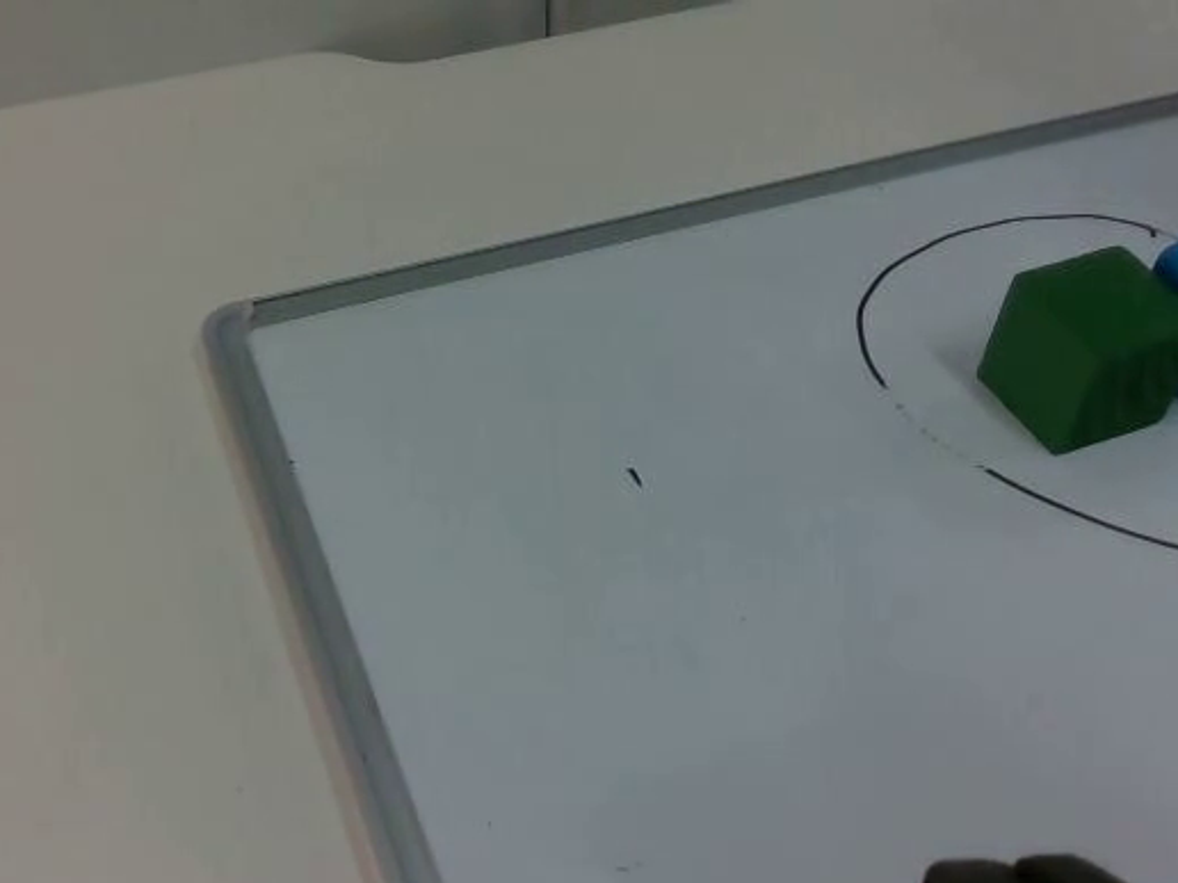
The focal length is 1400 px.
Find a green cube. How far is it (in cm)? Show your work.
Position in the image: (1085, 347)
Endpoints: (1057, 264), (1113, 437)
Size in the image = sqrt((1113 - 1057)**2 + (437 - 264)**2) = 182 px
Real size ~ 6.7 cm
Depth = focal length * real size / size in the image = 1400 * 6.7 / 182 = 51.5 cm
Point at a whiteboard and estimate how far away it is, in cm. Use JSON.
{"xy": [736, 626], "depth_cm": 47.3}
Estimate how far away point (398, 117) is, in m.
0.690
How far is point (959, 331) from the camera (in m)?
0.570
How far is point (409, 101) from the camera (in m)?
0.699
